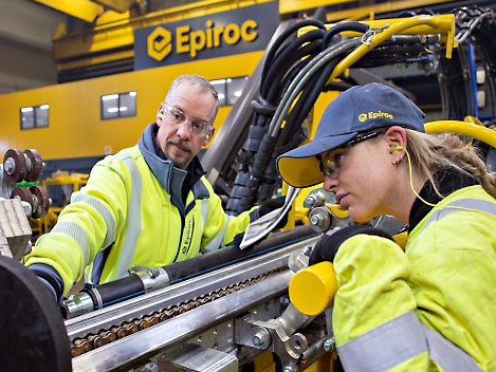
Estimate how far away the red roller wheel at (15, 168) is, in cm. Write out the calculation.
Edge pixels: (15, 149), (15, 182)
True span ≈ 7.9 cm
Span in the image = 182 - 149 = 33 px
Focal length ≈ 420 px
Distance = focal length × true span / span in the image = 420 × 7.9 / 33 = 100.5 cm
